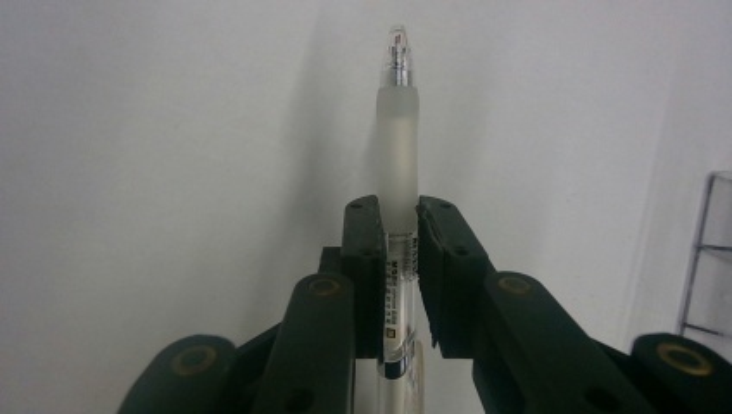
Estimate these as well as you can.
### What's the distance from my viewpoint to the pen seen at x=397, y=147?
It's 0.083 metres away.

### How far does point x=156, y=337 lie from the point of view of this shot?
0.114 metres from the camera.

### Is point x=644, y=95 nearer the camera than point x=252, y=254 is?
No.

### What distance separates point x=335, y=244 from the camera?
0.132 metres from the camera.

